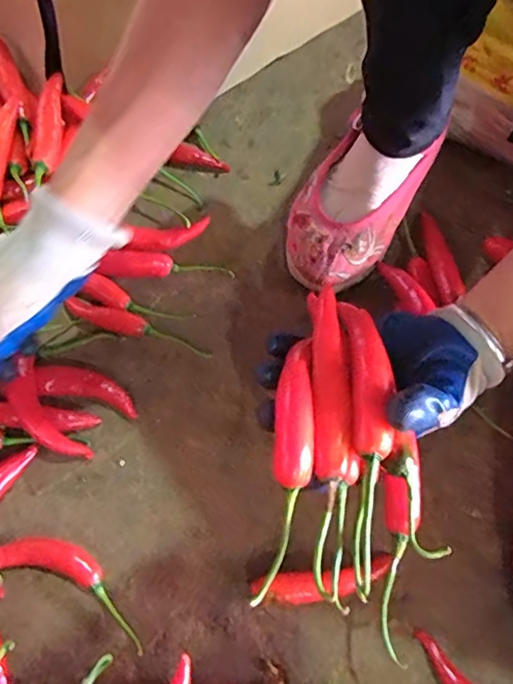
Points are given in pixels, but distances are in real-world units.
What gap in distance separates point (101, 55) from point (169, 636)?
543mm

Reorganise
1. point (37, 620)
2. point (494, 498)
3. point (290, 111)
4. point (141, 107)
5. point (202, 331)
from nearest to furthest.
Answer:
point (141, 107)
point (37, 620)
point (494, 498)
point (202, 331)
point (290, 111)

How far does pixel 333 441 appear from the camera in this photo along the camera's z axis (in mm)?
286

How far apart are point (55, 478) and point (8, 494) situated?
0.114 ft

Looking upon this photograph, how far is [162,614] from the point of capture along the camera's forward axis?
360 mm

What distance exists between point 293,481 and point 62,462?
21.3cm

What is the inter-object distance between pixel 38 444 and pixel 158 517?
0.357 ft

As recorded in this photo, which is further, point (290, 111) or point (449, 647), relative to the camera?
point (290, 111)

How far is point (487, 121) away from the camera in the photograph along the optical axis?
505 mm

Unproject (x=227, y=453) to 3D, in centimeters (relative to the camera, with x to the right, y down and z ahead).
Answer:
(-2.2, 8.6, 41.1)

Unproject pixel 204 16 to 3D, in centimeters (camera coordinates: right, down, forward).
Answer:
(-3.1, -19.2, 31.5)

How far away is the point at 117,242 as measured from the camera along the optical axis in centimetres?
34.1

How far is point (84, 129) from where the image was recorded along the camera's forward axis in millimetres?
312

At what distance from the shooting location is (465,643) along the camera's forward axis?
351mm

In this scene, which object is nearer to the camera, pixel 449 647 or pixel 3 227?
pixel 449 647

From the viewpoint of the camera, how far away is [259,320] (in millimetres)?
461

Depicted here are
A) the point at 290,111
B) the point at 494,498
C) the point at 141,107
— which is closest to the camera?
the point at 141,107

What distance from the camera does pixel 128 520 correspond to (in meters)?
0.387

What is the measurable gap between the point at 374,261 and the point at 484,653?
30.2 centimetres

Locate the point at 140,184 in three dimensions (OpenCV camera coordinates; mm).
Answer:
(-74, -101, 341)

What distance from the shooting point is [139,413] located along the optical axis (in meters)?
0.422

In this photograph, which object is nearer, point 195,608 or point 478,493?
point 195,608

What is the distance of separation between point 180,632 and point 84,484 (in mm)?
125
